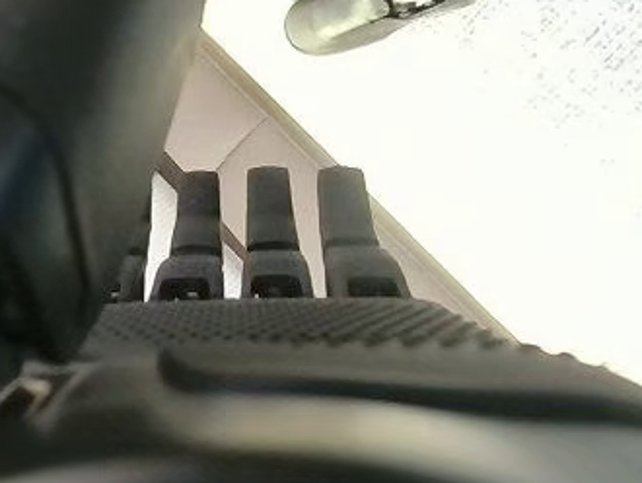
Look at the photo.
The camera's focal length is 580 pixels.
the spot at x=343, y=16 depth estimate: 58.8 centimeters
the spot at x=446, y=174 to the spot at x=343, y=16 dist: 20.8 centimeters
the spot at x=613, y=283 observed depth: 72.1 centimeters
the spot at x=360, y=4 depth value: 58.0 centimeters
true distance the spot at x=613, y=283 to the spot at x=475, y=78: 26.1 centimeters
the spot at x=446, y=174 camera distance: 68.4 centimeters
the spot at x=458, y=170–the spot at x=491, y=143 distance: 4.2 centimeters
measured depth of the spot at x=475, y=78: 64.9 centimeters
